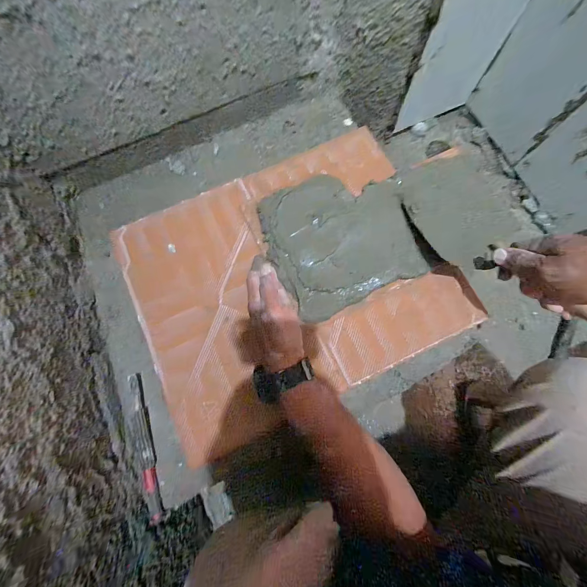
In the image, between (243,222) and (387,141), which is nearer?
(243,222)

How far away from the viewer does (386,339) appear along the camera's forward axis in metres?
0.430

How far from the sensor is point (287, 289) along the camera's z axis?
16.78 inches

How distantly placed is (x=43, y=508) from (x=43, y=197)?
452 mm

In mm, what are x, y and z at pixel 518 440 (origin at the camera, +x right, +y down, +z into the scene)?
(266, 174, 331)

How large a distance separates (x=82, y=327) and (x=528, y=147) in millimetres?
1047

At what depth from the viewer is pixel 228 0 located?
0.381 meters

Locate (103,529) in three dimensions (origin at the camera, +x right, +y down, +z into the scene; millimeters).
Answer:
(-225, 279, 332)

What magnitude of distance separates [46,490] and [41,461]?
0.028 m

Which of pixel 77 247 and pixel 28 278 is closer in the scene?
pixel 28 278

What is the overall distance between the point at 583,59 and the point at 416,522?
86.1 centimetres

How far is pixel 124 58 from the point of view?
0.392 m

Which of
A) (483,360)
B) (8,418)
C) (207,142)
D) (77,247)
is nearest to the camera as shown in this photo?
(8,418)

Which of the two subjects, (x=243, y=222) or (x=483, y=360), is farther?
(x=483, y=360)

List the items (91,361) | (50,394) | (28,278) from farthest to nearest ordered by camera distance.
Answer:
(91,361) > (28,278) > (50,394)

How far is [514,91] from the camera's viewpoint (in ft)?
2.210

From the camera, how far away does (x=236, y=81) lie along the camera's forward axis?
1.606 ft

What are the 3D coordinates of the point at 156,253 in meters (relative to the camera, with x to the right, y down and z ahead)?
(-0.224, -0.066, 0.456)

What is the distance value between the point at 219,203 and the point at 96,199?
0.260m

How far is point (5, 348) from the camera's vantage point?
0.304 metres

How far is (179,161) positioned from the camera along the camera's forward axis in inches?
22.15

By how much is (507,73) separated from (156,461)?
1084 mm

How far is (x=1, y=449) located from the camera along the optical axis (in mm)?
263
